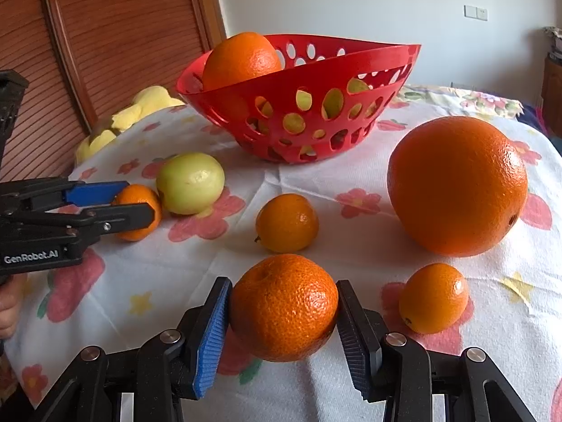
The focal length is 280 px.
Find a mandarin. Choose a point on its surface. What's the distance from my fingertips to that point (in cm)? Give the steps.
Where the fingertips would meet: pixel (284, 288), depth ≈ 12.9 cm
Mandarin: pixel (284, 306), depth ≈ 9.1 cm
Forward = object depth − fingertip depth = 9.1 − 12.9 = -3.8 cm
Right of the fingertips ≈ 0.0 cm
Down from the fingertips ≈ -0.4 cm
Total distance = √(forward² + right² + down²) = √((-3.8)² + 0.0² + (-0.4)²) = 3.8 cm
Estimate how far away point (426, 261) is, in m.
0.15
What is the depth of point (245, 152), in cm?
28.5
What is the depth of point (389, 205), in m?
0.19
